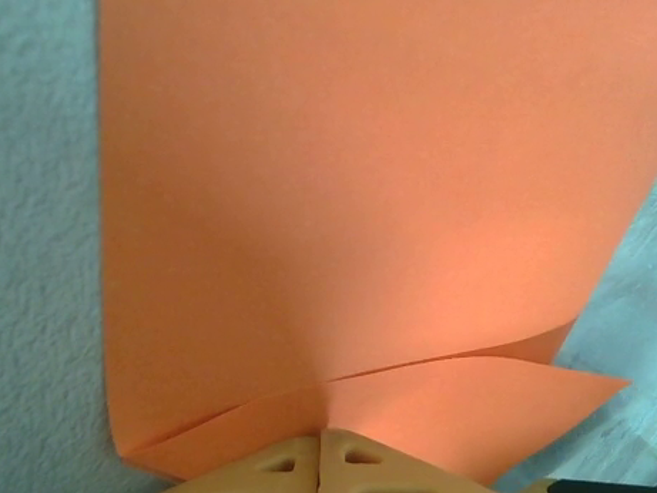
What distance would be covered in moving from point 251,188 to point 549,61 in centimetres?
5.1

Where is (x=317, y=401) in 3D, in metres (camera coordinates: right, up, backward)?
(-0.002, -0.024, -0.086)

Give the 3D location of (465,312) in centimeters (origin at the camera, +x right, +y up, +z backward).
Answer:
(2.5, -1.2, -10.2)

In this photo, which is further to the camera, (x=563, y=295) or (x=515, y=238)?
(x=563, y=295)

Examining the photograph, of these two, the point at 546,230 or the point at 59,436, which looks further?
the point at 546,230

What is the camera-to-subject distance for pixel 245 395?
7.5 cm

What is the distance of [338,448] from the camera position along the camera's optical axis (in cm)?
8.2

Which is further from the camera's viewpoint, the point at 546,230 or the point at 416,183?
the point at 546,230

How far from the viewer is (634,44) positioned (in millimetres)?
95

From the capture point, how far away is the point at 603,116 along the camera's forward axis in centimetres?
10.0

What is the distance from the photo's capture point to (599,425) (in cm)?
20.4

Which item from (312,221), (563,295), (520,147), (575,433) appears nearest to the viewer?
(312,221)

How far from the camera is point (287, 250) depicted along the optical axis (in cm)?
6.7

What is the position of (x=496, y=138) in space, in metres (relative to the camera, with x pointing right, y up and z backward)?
(0.025, 0.016, -0.083)

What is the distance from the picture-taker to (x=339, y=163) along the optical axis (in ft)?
0.215

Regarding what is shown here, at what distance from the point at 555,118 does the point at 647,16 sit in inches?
0.95

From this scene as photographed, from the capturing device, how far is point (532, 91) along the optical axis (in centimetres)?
8.3

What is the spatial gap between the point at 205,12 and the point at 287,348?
0.146 ft

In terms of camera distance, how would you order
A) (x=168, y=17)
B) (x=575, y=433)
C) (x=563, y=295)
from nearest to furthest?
(x=168, y=17) < (x=563, y=295) < (x=575, y=433)

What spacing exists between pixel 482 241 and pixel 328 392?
3.6 centimetres

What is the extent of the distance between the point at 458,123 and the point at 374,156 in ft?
0.050

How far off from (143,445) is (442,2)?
0.064 m

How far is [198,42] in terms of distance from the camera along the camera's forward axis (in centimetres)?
4.8
